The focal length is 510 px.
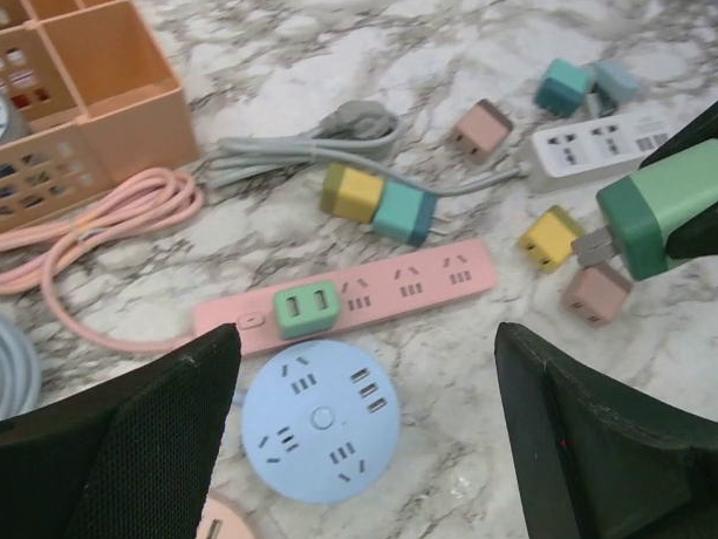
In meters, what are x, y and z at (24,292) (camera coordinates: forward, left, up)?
(0.374, 0.237, -0.016)

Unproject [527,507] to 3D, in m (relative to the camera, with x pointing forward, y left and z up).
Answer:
(0.116, -0.040, -0.056)

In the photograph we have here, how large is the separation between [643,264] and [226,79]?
1.280ft

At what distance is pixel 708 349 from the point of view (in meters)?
0.440

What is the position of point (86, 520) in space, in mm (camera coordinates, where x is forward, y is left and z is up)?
(75, 39, -36)

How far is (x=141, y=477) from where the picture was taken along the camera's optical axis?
0.091m

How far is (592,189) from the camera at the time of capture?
1.564 ft

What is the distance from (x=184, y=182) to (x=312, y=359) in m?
0.174

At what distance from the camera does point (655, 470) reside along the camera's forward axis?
0.200 feet

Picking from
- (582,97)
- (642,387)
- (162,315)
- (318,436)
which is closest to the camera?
(318,436)

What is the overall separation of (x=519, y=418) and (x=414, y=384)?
0.275 meters

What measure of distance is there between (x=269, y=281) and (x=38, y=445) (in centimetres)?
33.8

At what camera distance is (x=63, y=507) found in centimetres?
7.0

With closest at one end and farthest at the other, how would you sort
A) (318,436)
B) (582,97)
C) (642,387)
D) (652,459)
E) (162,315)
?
(652,459), (318,436), (162,315), (642,387), (582,97)

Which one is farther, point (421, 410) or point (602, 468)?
point (421, 410)

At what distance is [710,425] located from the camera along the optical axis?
0.237 ft

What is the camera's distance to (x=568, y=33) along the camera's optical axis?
1.771ft

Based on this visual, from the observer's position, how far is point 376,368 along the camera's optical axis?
363mm

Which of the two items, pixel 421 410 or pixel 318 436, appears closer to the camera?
pixel 318 436

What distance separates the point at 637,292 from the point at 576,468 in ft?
1.386

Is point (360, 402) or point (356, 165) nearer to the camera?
point (360, 402)

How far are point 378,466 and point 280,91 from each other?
1.071 ft

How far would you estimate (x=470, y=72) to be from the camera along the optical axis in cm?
50.1
